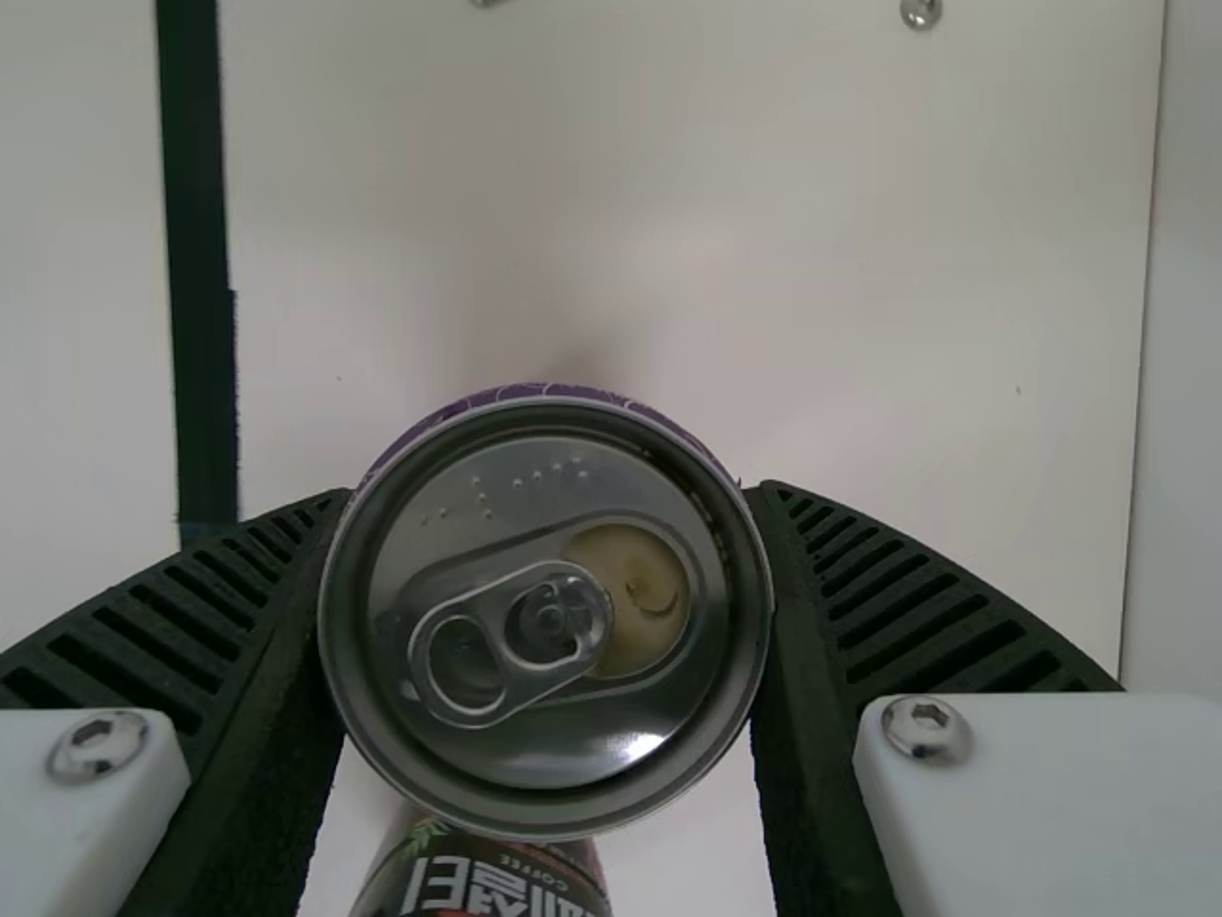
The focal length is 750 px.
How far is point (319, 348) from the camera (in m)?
0.232
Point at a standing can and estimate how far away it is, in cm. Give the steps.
Pixel: (533, 753)
Opposite edges: (460, 826), (630, 402)
Apparent size = sqrt((630 - 460)^2 + (826 - 402)^2) = 457 px
Actual size ≈ 5.5 cm
Depth = focal length * actual size / apparent size = 750 * 5.5 / 457 = 9.0 cm
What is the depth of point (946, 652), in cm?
7.8
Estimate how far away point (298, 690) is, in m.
0.083
